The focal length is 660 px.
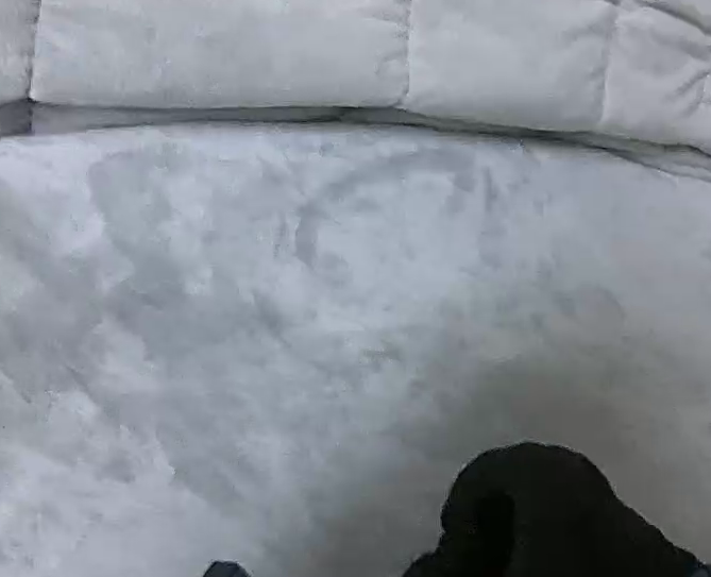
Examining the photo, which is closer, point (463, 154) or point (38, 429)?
point (38, 429)

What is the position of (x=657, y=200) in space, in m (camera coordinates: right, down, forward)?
(0.204, -0.067, 0.416)

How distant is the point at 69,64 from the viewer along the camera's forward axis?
199 millimetres

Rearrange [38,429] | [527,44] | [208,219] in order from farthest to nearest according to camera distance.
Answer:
[527,44]
[208,219]
[38,429]

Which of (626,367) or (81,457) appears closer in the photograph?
(81,457)

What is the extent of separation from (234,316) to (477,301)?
0.11m

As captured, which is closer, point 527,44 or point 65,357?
point 65,357

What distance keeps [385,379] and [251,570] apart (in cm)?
9.1

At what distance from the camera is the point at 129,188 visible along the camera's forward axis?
218 mm

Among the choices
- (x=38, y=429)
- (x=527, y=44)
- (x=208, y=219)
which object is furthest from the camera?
(x=527, y=44)

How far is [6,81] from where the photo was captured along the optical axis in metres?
0.19

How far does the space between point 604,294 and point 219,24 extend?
0.746 ft

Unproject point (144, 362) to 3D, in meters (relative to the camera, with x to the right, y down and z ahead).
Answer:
(-0.068, 0.021, 0.202)

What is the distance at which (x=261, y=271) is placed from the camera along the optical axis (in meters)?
0.24

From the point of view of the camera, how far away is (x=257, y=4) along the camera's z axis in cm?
22.2

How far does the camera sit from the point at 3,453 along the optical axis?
16.7cm

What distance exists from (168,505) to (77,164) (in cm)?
11.8

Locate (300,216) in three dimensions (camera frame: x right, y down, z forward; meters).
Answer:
(-0.022, -0.028, 0.255)

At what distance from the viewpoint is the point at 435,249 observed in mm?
285

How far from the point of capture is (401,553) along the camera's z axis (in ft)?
0.61

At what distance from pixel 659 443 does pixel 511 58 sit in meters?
0.19

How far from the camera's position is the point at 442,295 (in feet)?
0.90

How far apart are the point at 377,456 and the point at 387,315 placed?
63mm
